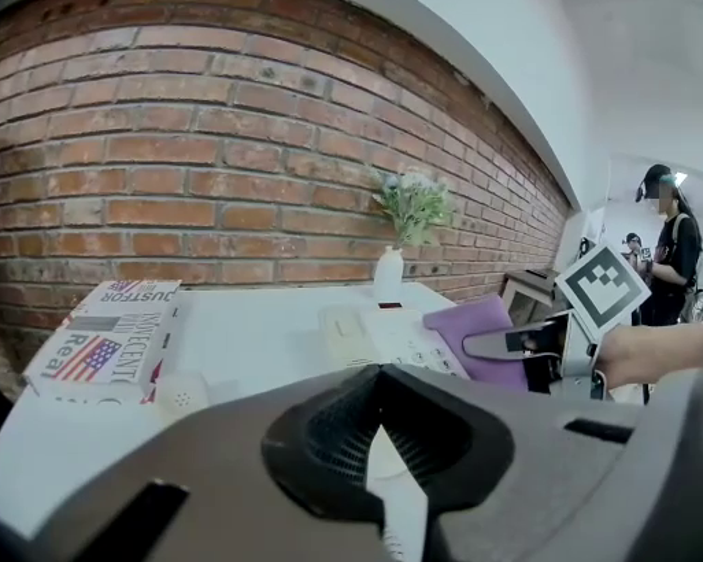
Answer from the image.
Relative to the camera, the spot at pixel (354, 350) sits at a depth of 232 millimeters.
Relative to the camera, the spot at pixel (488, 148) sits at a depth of 593 millimeters.
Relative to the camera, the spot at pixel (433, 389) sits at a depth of 77 millimeters.
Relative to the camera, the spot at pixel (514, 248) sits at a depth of 953 millimeters.
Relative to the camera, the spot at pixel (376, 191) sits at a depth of 484 millimeters.
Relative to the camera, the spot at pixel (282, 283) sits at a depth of 475 millimeters.
